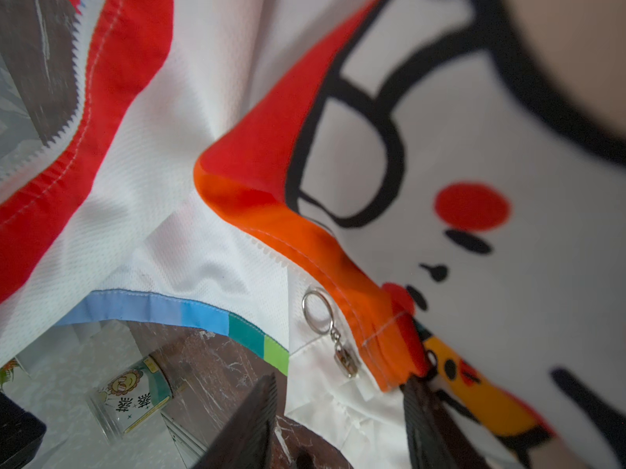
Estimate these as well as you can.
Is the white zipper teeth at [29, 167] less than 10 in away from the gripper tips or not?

yes

